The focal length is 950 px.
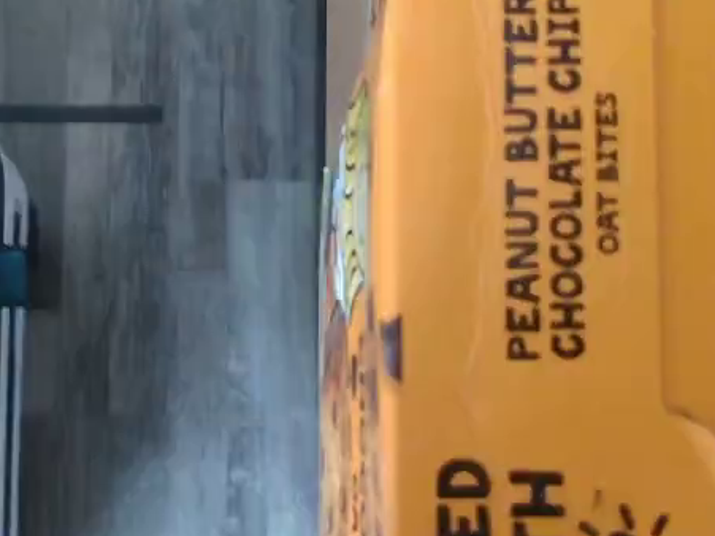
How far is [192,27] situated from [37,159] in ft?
0.74

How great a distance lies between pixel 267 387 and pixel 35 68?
42.7 centimetres

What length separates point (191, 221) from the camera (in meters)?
1.03

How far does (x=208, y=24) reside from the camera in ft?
3.47

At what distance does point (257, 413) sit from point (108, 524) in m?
0.19

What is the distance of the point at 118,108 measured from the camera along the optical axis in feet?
3.38

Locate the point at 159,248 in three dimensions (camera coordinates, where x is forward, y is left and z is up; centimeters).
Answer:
(102.1, 21.4, 2.1)

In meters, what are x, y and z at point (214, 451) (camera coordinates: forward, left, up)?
(1.005, 0.150, -0.192)

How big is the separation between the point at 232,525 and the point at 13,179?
458 mm

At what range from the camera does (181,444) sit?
1000 mm

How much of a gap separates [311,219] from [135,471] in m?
0.33

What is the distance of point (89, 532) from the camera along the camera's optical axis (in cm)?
97.5

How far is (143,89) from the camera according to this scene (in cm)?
103.8

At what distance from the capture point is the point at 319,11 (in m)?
1.08

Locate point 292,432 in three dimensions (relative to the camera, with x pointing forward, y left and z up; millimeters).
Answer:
(1021, 69, -175)

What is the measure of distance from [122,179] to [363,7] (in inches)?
12.51

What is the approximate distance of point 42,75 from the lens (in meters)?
1.02

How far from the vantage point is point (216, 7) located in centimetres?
106.2
